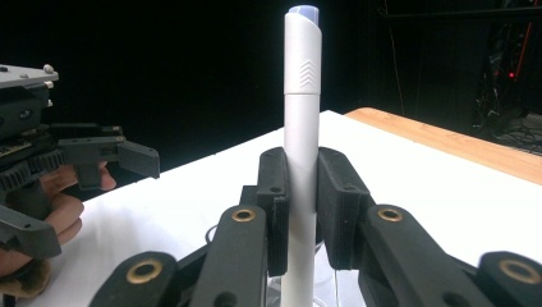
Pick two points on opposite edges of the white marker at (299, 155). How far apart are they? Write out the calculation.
Real span ≈ 1.0 cm
Opposite edges: (286, 155), (316, 156)
Apparent span = √((316 − 286)² + (156 − 155)²) = 30 px
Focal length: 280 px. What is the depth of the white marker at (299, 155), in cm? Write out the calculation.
Distance = focal length × real span / apparent span = 280 × 1.0 / 30 = 9.3 cm
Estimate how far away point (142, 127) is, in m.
0.712
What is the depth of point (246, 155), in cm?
45.0
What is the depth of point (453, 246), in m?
0.244
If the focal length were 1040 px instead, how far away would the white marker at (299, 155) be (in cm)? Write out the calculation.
Distance = focal length × real span / apparent span = 1040 × 1.0 / 30 = 34.7 cm
